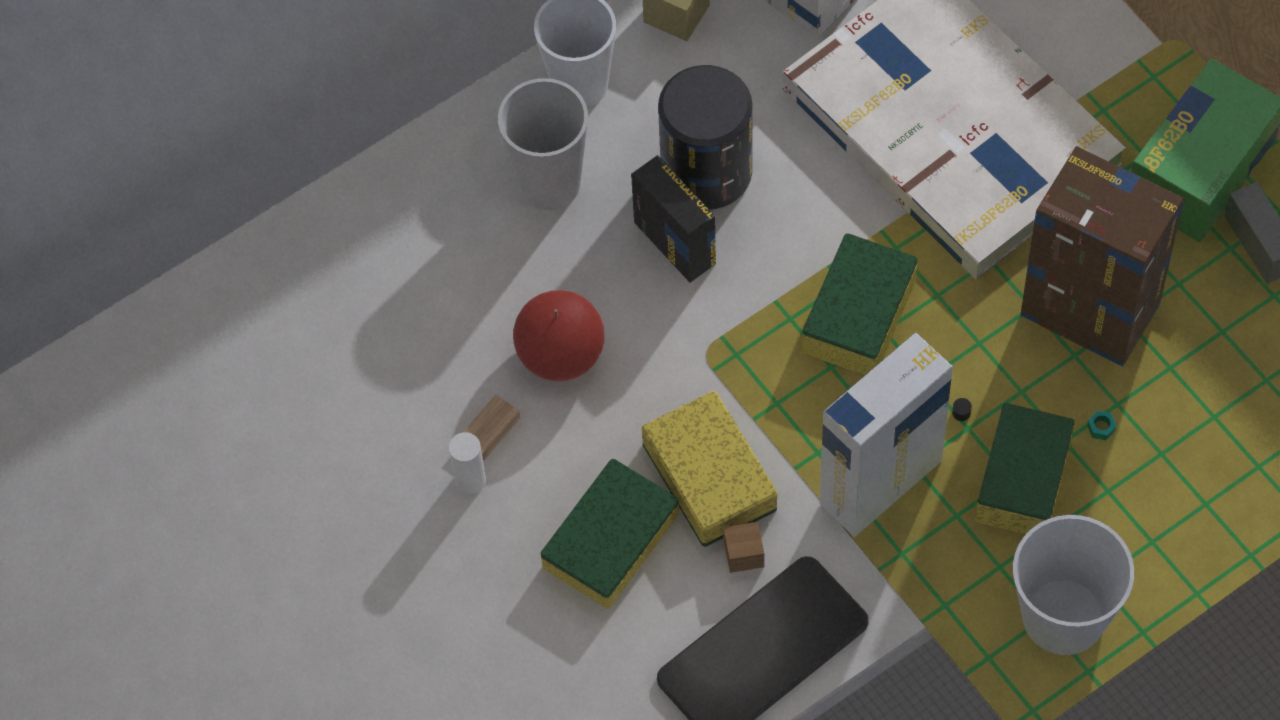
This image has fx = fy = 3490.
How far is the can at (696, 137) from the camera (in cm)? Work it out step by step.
Real span ~ 7.3 cm
Edges: (659, 137), (752, 137)
Apparent span = 752 - 659 = 93 px
Depth = focal length * real span / apparent span = 3490 * 7.3 / 93 = 273.9 cm
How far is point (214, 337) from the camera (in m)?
2.776
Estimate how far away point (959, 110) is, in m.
2.816
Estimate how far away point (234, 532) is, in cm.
270.0
